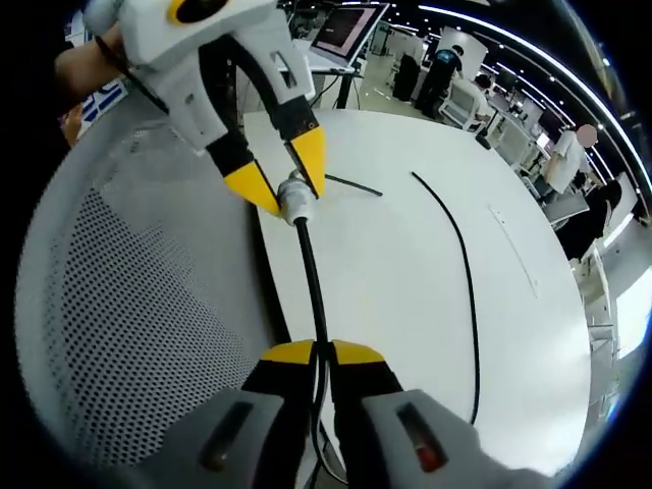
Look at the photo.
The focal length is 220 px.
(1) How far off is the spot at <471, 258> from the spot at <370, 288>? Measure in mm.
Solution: Estimated: 229 millimeters.
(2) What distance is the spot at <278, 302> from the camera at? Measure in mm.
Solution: Approximately 260 millimeters.
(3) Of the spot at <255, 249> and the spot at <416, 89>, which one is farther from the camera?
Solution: The spot at <416, 89>.
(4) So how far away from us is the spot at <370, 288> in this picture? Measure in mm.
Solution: It's roughly 278 millimeters from the lens.
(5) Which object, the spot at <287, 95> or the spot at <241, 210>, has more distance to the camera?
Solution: I think the spot at <241, 210>.
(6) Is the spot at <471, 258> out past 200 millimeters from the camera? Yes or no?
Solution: Yes.
